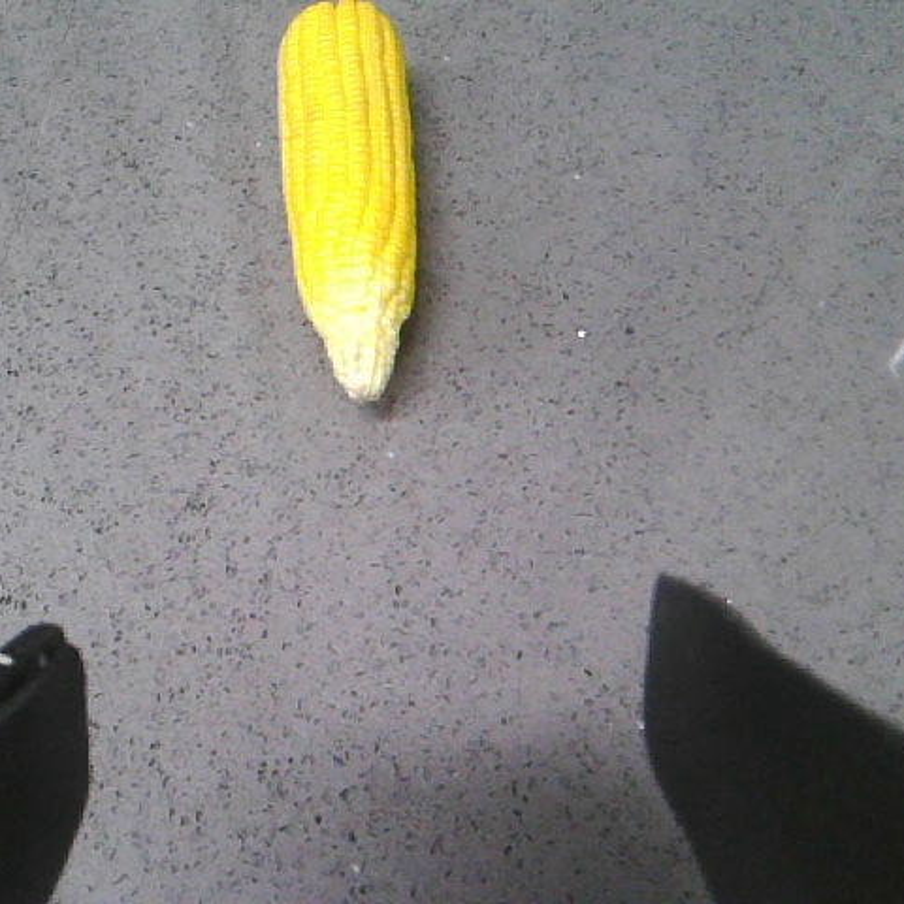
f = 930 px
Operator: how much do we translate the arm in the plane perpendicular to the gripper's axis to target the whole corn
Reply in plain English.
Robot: Jog 0.005 m to the left and 0.039 m up.
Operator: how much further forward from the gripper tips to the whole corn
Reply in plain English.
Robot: The whole corn: 0.232 m.
